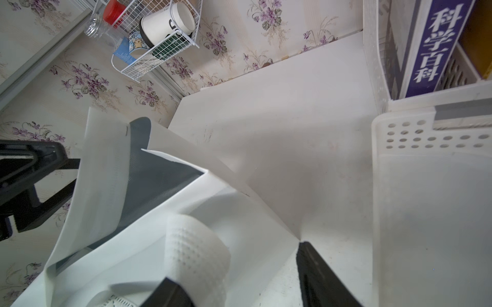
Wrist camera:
Query: What translation, sideways and vertical only, points the jaws at the curled strap handle at (197, 247)? A rough figure will do.
Result: 1 in left, 1 in up
Query: How deep is the low white perforated tray at (425, 138) relative to the fingertips, in the gripper's pointing direction? A rough figure will do.
Result: 7 in
Query: does the gripper need to shift right to line up with the low white perforated tray at (425, 138)
Result: Yes
Query: please estimate depth for the curled strap handle at (197, 247)
A rough figure will do.
Result: 3 in
